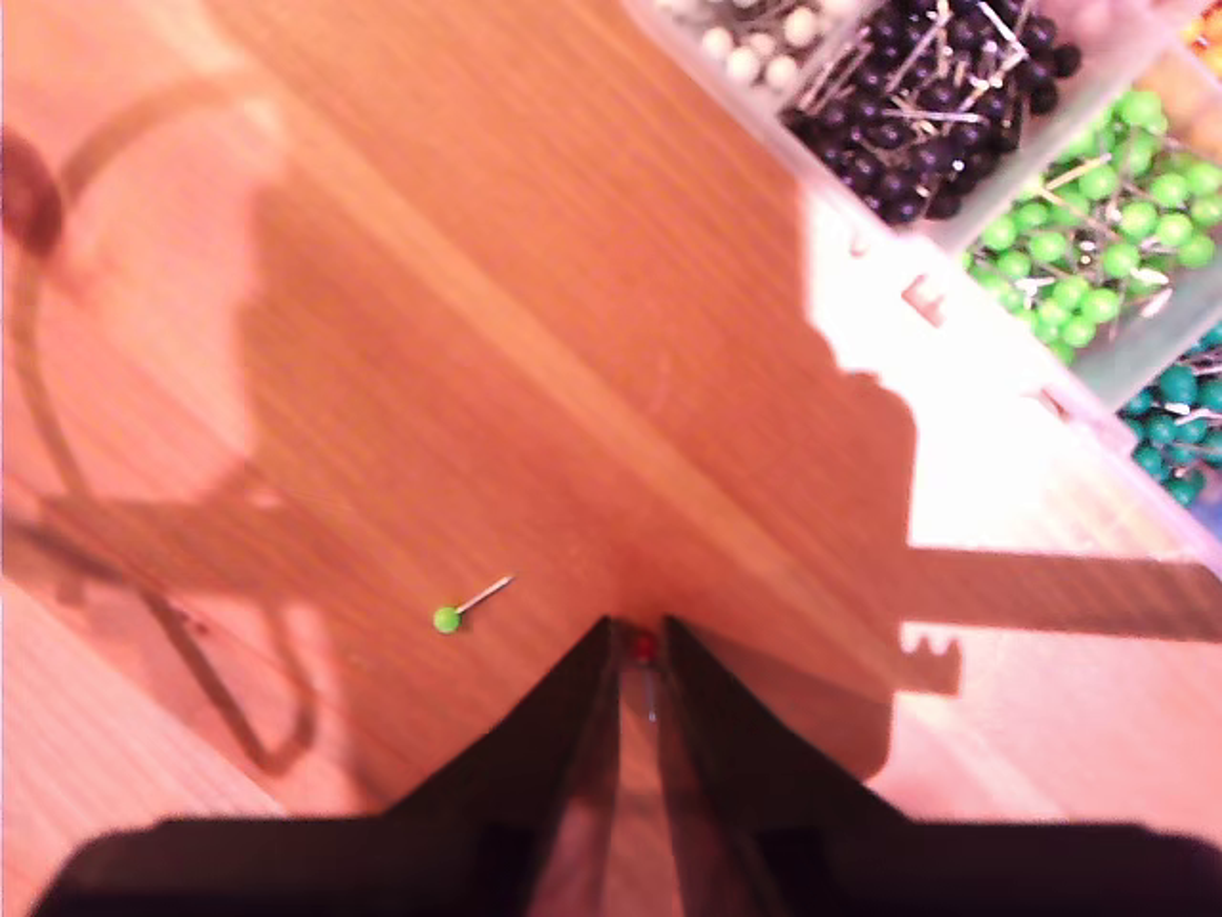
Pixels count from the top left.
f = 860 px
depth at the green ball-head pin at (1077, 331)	10.3cm
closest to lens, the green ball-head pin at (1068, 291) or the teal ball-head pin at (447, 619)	the green ball-head pin
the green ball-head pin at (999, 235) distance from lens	10.0cm
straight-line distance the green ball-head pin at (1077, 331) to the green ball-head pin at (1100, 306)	0.4cm
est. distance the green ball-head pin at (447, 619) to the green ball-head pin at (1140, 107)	11.2cm
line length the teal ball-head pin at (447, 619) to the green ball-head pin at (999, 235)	9.3cm
